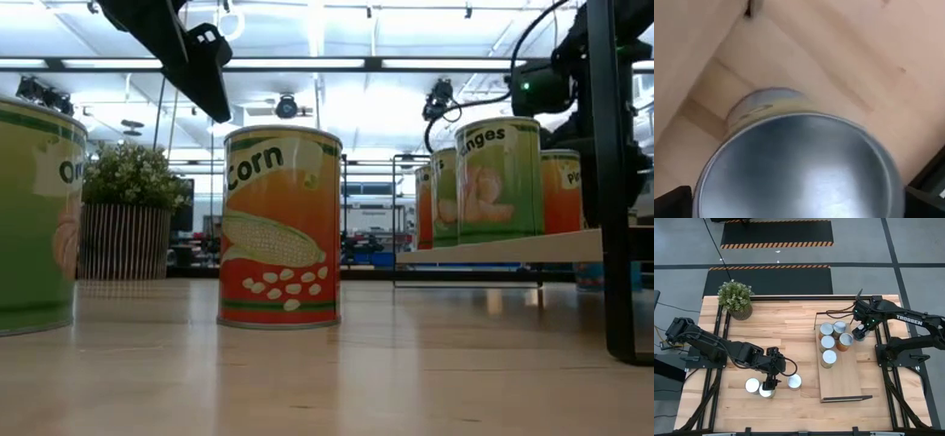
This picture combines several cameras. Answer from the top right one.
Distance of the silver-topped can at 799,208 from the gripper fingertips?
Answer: about 12 millimetres
